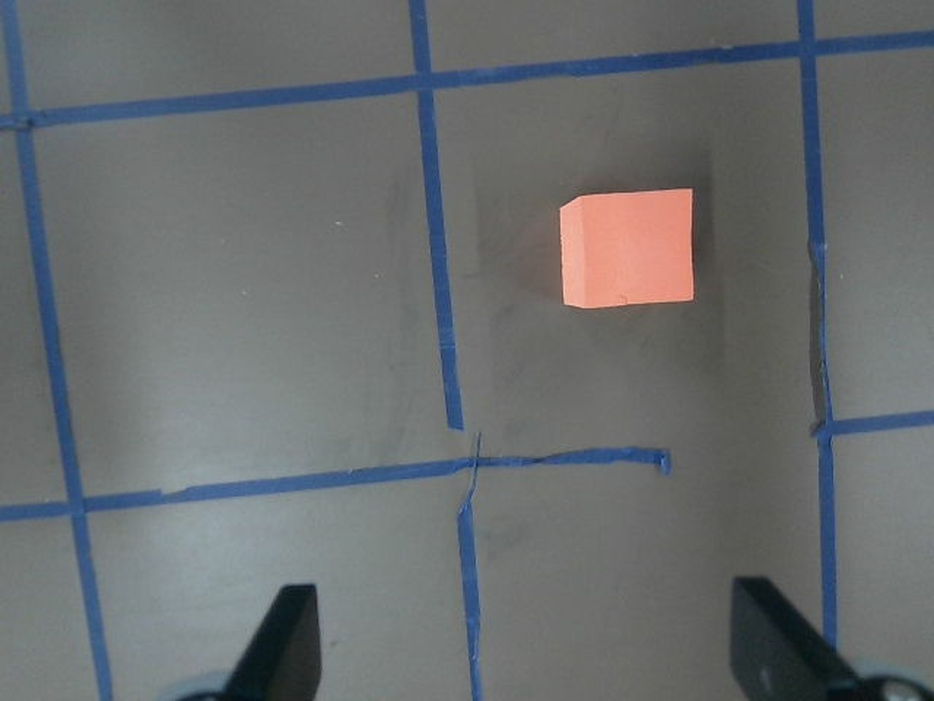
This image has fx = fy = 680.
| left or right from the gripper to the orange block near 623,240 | Right |
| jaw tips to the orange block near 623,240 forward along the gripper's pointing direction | 0.21 metres |
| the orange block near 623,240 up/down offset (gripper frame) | 0.10 metres up |
